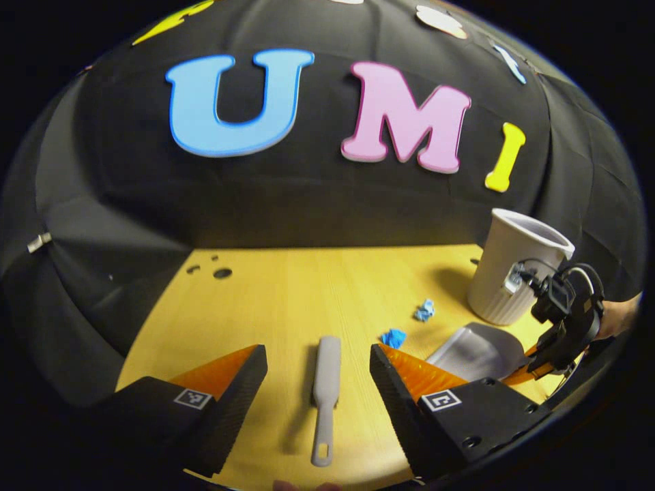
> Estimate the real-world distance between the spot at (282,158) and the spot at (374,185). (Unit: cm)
20.5 cm
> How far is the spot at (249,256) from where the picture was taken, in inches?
21.5 in
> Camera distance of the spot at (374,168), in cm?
42.0 cm
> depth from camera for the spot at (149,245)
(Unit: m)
0.420 m
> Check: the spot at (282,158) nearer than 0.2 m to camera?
No
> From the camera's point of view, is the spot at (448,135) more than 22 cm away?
Yes
